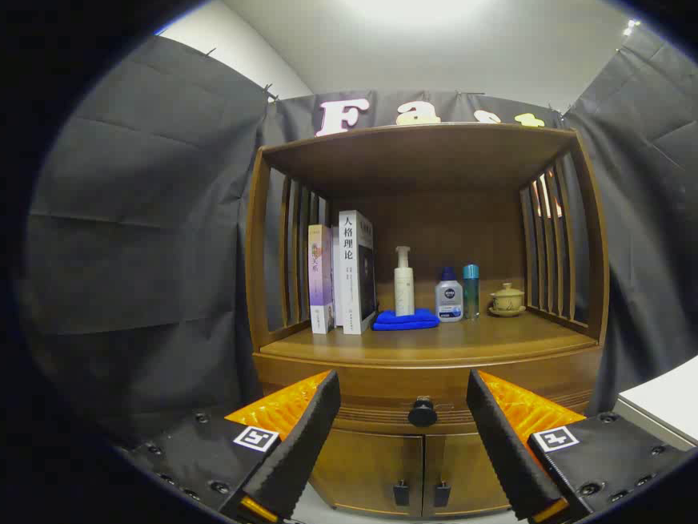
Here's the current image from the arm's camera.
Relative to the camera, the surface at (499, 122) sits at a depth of 45 in.
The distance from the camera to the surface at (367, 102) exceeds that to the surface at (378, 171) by 28 in.
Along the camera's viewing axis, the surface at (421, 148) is 16 in out.
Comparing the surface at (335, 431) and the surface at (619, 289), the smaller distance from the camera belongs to the surface at (335, 431).
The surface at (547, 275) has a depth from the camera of 17 in.
